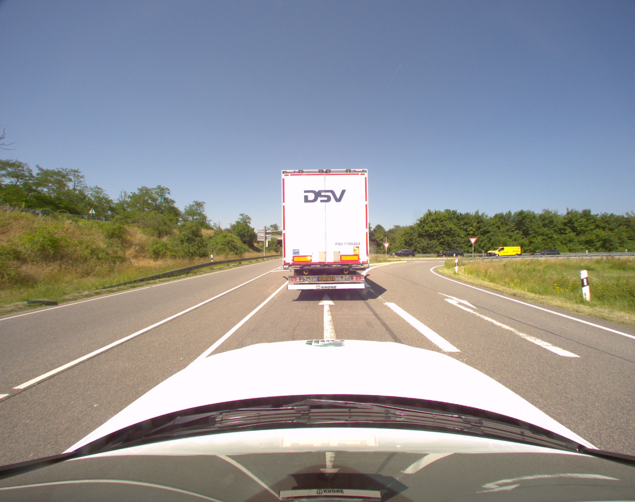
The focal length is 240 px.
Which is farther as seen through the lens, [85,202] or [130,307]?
[85,202]

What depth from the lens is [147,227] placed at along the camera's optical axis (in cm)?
2878

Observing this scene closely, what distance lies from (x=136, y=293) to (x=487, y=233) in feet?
192

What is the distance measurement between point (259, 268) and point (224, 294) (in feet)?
45.4

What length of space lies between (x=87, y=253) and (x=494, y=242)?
60621 mm

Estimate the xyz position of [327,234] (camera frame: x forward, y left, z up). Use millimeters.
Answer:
(7523, -170, 471)

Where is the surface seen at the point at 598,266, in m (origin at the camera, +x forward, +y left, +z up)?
(31.01, -36.12, -2.19)

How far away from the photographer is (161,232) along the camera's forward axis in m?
28.7

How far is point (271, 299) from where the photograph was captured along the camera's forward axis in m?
7.18

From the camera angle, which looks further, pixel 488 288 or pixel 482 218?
pixel 482 218

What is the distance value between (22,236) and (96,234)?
20.0 ft

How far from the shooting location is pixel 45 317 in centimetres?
581

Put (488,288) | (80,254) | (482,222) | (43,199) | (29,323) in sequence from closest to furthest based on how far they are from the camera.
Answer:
(29,323), (488,288), (80,254), (43,199), (482,222)

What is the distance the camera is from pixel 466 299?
727 centimetres

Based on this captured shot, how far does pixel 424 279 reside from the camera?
12.7 metres

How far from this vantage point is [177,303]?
721 centimetres

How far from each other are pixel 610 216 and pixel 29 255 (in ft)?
293

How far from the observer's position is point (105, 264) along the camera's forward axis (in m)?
15.2

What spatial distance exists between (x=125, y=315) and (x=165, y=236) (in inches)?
1005

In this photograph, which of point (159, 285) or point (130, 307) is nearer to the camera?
point (130, 307)

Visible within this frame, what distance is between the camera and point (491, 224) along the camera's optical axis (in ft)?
175

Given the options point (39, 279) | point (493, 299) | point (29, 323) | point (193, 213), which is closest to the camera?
point (29, 323)

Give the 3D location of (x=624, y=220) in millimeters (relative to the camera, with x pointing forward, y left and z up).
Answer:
(52609, -67072, 6424)
